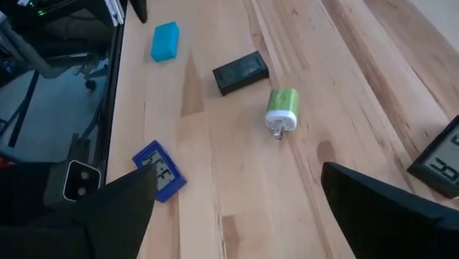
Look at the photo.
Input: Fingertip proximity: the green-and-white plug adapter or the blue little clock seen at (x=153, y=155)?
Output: The green-and-white plug adapter
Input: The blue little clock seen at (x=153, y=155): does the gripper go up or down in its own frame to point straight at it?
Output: Down
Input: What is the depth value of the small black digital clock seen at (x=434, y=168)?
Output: 19.4 cm
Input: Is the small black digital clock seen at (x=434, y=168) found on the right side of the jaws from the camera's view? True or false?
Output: True
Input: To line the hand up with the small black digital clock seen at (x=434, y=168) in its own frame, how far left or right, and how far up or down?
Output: Right 15.9 cm; down 4.1 cm
